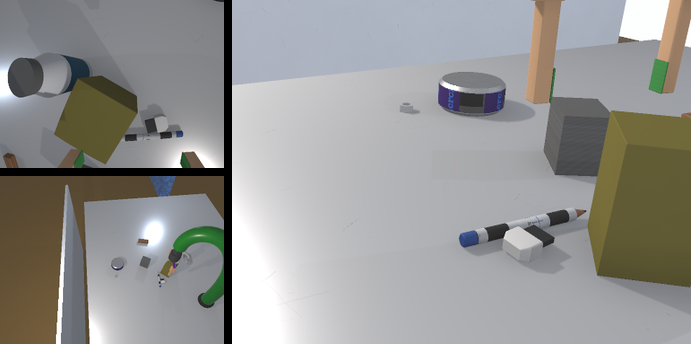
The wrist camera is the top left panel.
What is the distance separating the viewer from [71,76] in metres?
0.149

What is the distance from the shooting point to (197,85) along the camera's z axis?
200mm

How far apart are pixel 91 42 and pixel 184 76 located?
148 mm

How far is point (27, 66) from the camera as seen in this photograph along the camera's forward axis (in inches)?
3.87

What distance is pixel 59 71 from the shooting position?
12.8cm

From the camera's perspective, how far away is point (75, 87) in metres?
0.129

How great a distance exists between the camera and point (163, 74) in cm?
20.8

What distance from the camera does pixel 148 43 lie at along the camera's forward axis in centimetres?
20.8

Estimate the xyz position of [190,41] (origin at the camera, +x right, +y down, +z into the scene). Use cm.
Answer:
(11.5, -6.9, 19.7)

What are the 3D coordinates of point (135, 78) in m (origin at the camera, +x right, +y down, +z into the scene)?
(0.034, -0.009, 0.215)

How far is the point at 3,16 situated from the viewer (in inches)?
9.70

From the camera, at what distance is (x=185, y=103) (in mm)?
205

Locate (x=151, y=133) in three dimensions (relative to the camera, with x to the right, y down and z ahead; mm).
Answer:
(60, 75, 211)
